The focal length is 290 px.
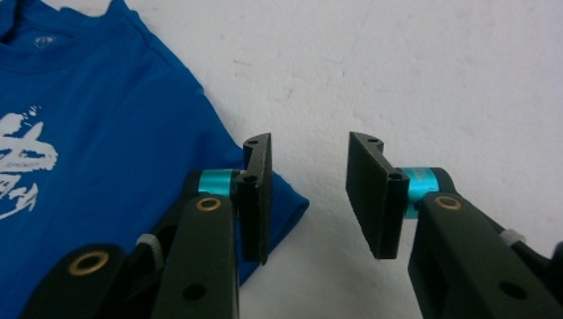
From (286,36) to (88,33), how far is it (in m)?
0.148

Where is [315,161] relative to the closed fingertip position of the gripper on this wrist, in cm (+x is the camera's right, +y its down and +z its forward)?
(0.7, -0.5, 1.8)

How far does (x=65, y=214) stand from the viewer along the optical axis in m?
0.130

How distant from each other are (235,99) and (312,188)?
6.8cm

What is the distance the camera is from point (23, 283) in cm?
11.2

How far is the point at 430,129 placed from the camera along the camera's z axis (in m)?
0.128

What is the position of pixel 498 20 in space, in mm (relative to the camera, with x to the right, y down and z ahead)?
(115, -73, 152)

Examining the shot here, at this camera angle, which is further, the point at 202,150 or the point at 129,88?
the point at 129,88

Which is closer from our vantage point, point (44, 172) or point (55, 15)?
point (44, 172)

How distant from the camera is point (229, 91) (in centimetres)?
16.3

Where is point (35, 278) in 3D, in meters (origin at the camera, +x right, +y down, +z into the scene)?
(-0.099, 0.048, 0.115)

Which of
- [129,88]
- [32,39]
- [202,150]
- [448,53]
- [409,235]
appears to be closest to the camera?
[409,235]

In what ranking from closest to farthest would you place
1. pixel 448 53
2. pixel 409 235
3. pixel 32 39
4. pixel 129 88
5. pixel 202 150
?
pixel 409 235, pixel 202 150, pixel 448 53, pixel 129 88, pixel 32 39

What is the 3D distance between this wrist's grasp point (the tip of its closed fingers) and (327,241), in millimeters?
27

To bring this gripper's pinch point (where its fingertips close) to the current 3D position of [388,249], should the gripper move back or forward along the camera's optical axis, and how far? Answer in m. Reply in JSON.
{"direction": "back", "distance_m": 0.032}

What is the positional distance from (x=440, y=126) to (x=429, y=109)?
1.0 cm

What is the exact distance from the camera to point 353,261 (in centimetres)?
10.7

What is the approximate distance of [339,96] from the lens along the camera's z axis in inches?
5.76

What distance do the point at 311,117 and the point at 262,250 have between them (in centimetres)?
8.0

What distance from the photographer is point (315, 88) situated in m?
0.152

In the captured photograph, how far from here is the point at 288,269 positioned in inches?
4.34

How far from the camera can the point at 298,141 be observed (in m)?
0.138

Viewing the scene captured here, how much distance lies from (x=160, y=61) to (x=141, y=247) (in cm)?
14.5

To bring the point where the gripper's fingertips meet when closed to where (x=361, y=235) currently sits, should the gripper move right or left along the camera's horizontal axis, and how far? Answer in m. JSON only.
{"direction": "right", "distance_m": 0.022}

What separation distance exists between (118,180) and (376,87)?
0.134 m

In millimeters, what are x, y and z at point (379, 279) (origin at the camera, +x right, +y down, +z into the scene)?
(35, 43, 103)

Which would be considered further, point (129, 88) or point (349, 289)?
point (129, 88)
